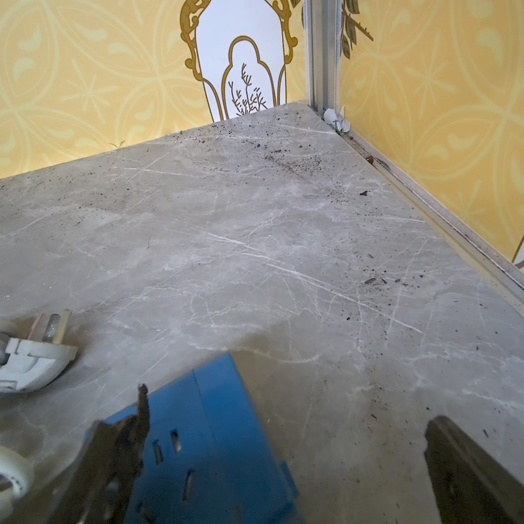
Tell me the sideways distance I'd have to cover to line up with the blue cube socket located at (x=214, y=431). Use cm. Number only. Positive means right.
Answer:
-2.2
